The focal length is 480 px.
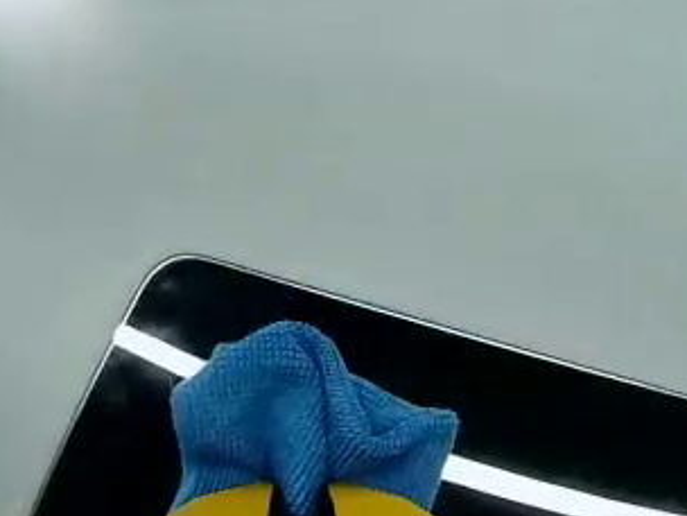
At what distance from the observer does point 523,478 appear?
0.419 ft

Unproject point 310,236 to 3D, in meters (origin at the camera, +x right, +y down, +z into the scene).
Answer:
(-0.012, -0.008, 0.179)

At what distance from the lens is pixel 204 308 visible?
6.35 inches

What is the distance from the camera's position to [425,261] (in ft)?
0.565

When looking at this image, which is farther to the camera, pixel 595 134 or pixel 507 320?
pixel 595 134

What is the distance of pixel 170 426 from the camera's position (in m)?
0.140

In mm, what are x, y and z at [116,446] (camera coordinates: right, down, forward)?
(-74, 63, 136)

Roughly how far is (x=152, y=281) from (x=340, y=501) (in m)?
0.112

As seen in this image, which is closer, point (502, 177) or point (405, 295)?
point (405, 295)

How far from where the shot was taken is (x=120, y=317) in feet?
0.537

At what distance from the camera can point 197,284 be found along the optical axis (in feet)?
0.545

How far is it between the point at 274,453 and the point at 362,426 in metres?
0.022

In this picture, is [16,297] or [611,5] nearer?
[16,297]

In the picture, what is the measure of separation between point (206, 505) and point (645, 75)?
1.032 feet

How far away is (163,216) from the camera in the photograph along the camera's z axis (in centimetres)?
18.8

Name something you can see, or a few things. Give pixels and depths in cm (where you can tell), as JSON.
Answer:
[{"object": "mirror", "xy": [588, 424]}, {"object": "bunched blue cloth", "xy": [308, 419], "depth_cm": 10.7}]

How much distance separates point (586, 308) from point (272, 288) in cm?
11.6

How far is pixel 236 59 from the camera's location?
9.55 inches
